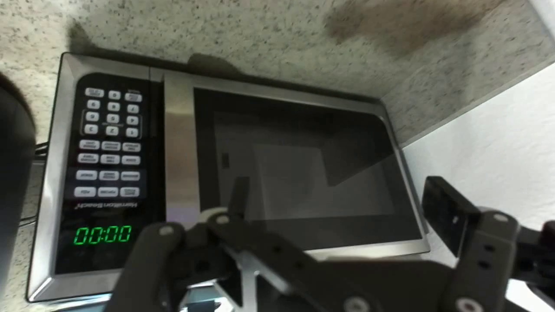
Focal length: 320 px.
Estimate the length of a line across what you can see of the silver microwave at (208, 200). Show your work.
Real size: about 47.9 cm
Endpoints: (44, 176), (424, 232)
Size in the image = sqrt((424 - 44)^2 + (232 - 176)^2) = 384 px
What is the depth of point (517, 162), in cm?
39.9
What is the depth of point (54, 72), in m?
0.404
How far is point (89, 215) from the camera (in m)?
0.295
